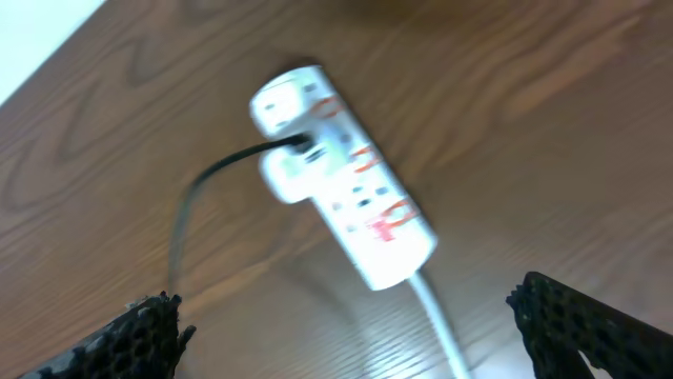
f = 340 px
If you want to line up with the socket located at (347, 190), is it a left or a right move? right
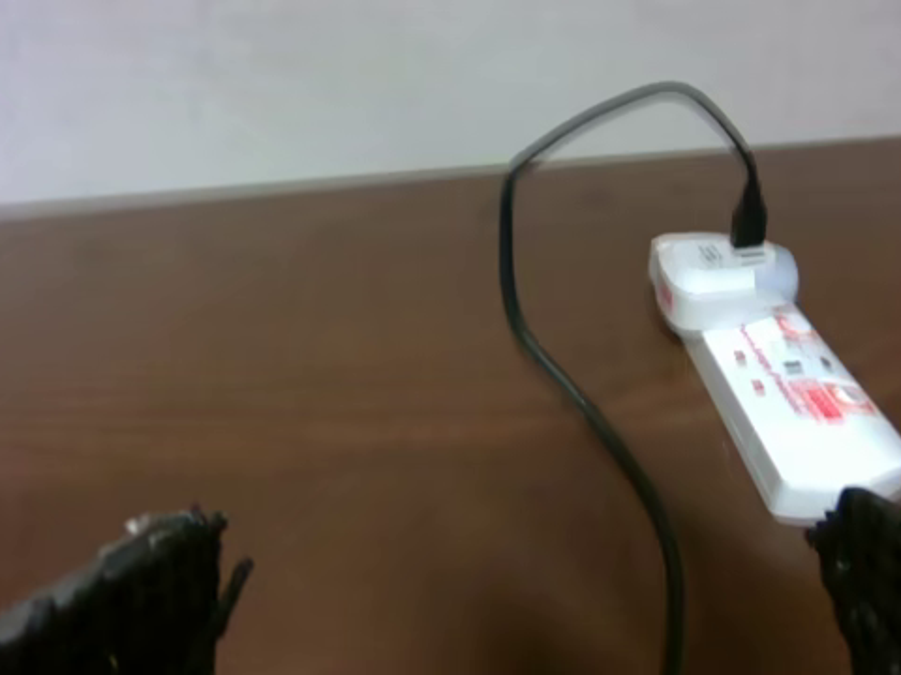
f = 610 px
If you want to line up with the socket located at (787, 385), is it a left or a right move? right
